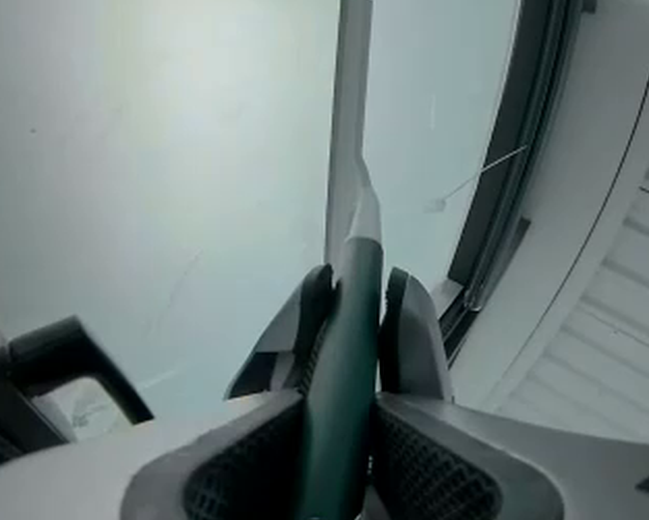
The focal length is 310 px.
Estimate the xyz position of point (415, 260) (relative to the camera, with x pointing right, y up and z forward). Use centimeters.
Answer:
(17.2, -0.1, 57.4)

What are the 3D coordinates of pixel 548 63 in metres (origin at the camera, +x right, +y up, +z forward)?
(0.376, 0.332, 0.396)

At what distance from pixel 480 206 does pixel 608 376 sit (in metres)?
1.659

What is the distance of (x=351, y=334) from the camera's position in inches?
4.23

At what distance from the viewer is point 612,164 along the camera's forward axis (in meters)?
0.898

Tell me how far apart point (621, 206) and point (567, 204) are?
0.228 meters

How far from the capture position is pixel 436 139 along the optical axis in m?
0.422

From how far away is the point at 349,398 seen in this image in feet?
0.317

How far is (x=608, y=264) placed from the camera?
1.185m

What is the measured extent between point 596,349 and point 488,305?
0.706 metres

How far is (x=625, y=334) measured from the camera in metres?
1.223

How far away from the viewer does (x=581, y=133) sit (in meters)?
0.929

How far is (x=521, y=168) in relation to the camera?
52.2 cm

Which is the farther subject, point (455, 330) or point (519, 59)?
point (455, 330)

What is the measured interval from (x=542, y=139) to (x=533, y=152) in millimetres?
28

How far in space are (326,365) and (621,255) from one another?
68.62 inches

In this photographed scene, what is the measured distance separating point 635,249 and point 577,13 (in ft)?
4.318

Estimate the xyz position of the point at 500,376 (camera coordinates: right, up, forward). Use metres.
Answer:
(1.036, -0.705, 1.651)

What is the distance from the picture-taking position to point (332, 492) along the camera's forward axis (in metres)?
0.080

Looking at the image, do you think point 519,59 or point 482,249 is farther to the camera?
point 482,249
